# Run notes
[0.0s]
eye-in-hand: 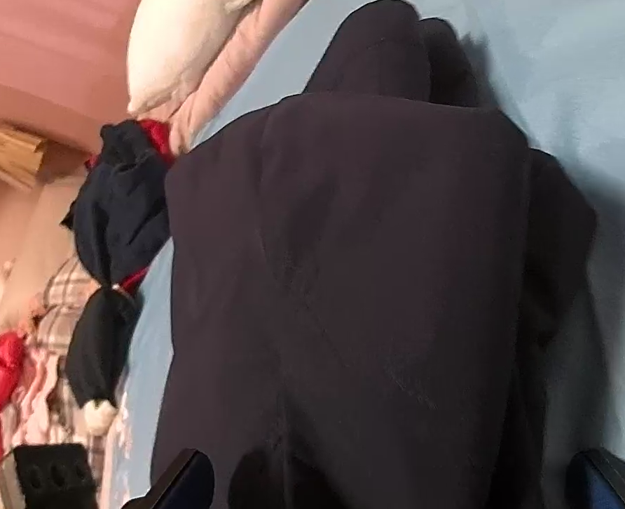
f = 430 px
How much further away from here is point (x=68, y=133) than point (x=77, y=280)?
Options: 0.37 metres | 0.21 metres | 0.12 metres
0.37 metres
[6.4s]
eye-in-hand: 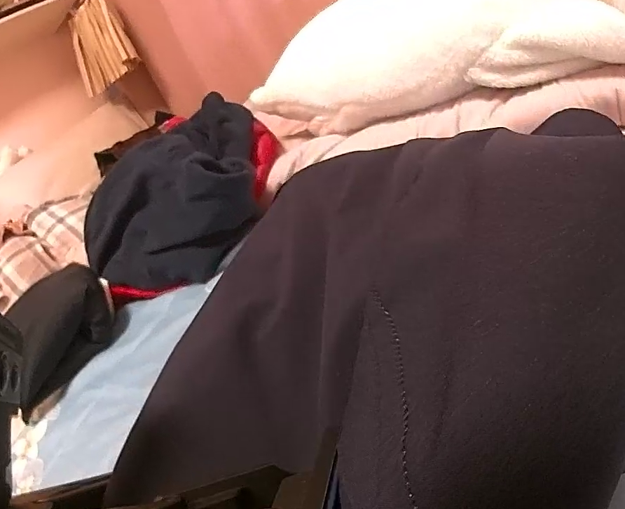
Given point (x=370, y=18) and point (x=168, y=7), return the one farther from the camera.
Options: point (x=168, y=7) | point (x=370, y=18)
point (x=168, y=7)
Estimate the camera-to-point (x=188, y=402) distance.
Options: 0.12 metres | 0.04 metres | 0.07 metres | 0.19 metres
0.19 metres
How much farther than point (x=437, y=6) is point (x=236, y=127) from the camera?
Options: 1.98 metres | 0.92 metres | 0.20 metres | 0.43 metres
0.20 metres
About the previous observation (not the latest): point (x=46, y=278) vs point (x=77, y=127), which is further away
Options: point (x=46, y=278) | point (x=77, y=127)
point (x=77, y=127)
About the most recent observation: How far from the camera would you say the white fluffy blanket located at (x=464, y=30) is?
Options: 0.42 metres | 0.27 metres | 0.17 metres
0.42 metres
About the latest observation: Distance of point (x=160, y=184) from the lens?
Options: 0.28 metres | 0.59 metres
0.59 metres
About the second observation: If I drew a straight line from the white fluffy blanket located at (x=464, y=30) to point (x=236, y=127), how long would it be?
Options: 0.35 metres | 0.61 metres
0.35 metres
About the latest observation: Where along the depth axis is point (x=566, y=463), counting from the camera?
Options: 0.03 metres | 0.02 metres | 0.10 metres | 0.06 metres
0.06 metres
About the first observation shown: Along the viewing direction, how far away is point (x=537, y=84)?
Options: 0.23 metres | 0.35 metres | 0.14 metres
0.14 metres
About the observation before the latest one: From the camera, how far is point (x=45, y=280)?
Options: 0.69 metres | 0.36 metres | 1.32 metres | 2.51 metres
1.32 metres
